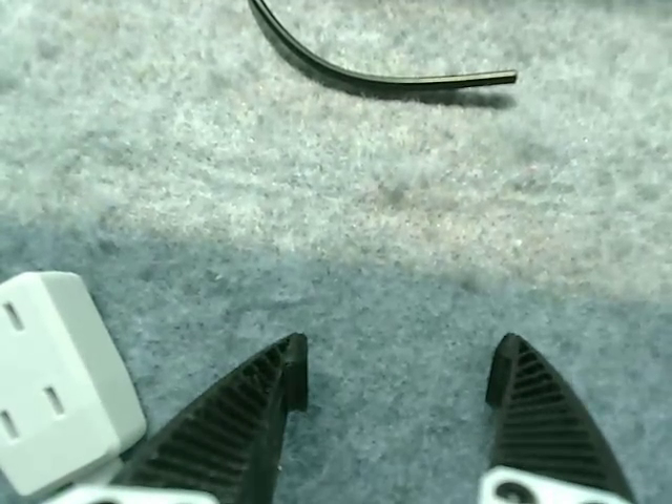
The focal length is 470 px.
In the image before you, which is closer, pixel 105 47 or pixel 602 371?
pixel 602 371

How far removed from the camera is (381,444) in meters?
0.123

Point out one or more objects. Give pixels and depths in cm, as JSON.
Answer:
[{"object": "outlet socket", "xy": [53, 373], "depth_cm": 11.4}]

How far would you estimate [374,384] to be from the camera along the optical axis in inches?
5.08

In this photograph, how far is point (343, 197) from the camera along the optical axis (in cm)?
13.9

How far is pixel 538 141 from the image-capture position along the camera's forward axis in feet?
0.448

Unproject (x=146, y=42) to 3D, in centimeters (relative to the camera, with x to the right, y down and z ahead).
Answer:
(-6.4, -6.6, 14.9)

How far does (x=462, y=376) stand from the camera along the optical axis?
12.8 centimetres

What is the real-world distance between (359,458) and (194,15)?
14.2 cm

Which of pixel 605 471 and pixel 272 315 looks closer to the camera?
pixel 605 471

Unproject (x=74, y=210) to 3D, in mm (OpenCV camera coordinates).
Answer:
(-81, -12, 139)

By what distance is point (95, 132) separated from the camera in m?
0.144

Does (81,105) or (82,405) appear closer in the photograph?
(82,405)

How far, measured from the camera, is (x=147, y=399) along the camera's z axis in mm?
128

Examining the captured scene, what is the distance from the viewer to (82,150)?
143 millimetres

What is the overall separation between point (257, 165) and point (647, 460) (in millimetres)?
132

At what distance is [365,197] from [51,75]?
0.348 ft

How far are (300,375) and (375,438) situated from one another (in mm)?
31
